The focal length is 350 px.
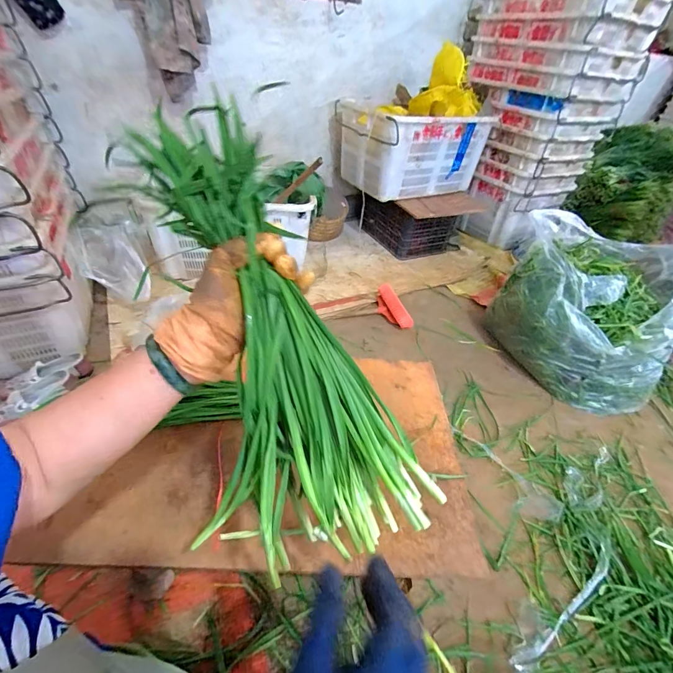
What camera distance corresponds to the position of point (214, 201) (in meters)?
0.321

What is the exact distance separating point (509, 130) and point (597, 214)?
2.785 feet

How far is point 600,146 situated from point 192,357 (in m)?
2.254

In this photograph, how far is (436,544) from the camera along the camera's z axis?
1.586 feet

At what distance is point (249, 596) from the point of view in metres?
0.679

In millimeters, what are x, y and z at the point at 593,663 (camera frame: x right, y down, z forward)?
(483, 615, 655)

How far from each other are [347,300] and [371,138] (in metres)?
0.681

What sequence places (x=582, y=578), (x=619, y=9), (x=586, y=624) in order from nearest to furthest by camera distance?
1. (x=586, y=624)
2. (x=582, y=578)
3. (x=619, y=9)

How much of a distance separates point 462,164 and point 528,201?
0.377 metres

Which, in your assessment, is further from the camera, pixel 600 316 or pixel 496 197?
pixel 496 197

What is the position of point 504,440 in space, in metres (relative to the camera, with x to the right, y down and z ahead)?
(0.484, 0.300, 1.005)

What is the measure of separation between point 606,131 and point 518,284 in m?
1.199

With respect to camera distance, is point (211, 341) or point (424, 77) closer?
point (211, 341)

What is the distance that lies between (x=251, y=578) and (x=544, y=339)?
1.007 m

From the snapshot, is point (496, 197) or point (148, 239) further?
point (496, 197)

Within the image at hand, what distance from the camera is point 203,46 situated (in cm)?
127.8

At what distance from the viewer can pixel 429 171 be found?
1589mm

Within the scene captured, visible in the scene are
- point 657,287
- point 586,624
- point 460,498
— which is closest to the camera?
point 460,498

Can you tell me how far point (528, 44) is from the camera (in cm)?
145.7

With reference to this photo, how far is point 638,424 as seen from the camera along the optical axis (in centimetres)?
109.5

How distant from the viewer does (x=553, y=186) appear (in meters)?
1.717

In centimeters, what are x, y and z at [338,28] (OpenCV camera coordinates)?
(0.9, -130.9, 148.3)

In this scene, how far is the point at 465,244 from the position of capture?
6.426ft
